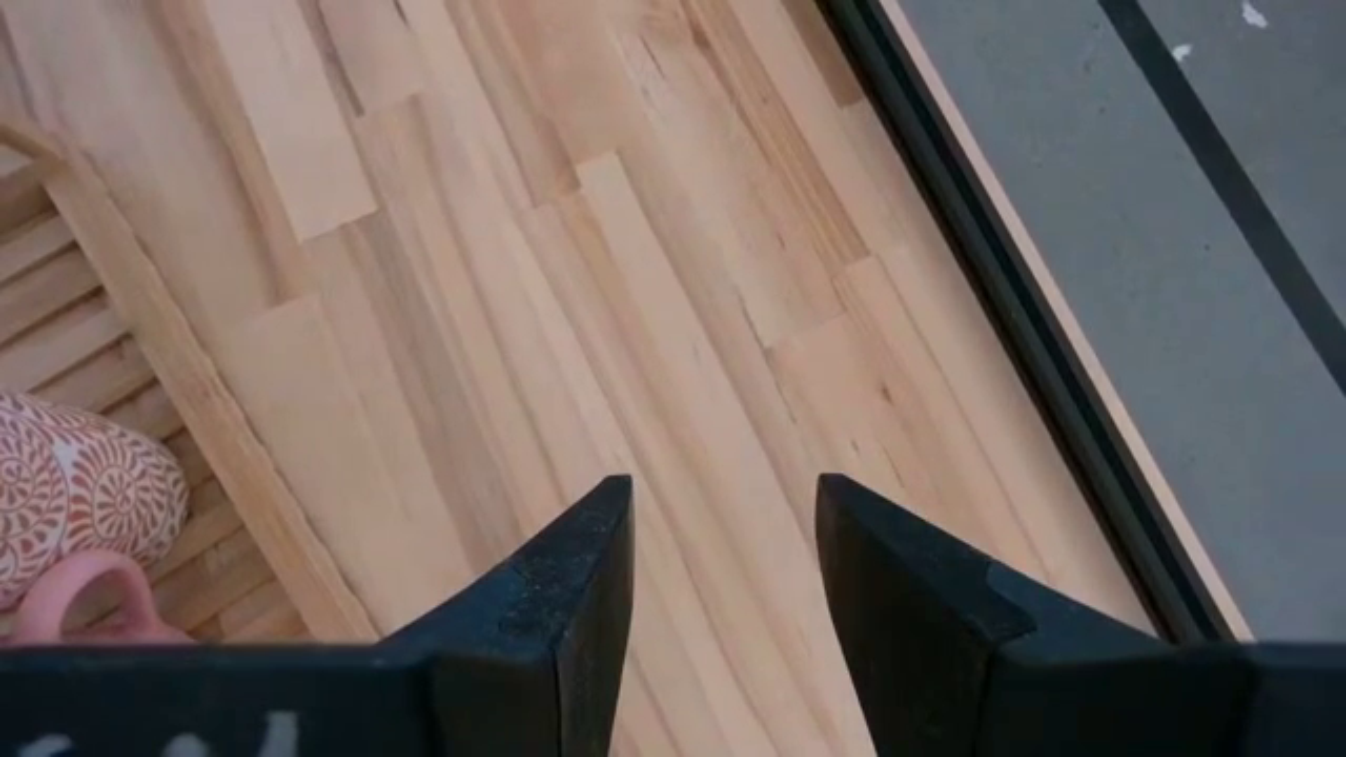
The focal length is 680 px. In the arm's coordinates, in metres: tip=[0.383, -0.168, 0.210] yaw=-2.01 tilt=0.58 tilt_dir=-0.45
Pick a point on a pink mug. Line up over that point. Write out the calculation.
Pink mug: pixel (76, 568)
Going straight down, the gripper lands at: (687, 521)
Offset right in the image ≈ -0.213 m
Offset up in the image ≈ -0.019 m
Image right, in the arm's axes = (cos(yaw), sin(yaw)) = (cos(-2.01), sin(-2.01)) = (-0.425, -0.905)
Image up, in the arm's axes = (-sin(yaw), cos(yaw)) = (0.905, -0.425)
Move = offset right · image right + offset up · image up = -0.213 · (-0.425, -0.905) + (-0.019) · (0.905, -0.425) = (0.073, 0.201) m
Target = tip + move = (0.383, -0.168) + (0.073, 0.201) = (0.456, 0.033) m
Length of the move = √(0.073² + 0.201²) = 0.214 m
Lined up to begin with (within 0.02 m)? 0.214 ≥ 0.02, so no
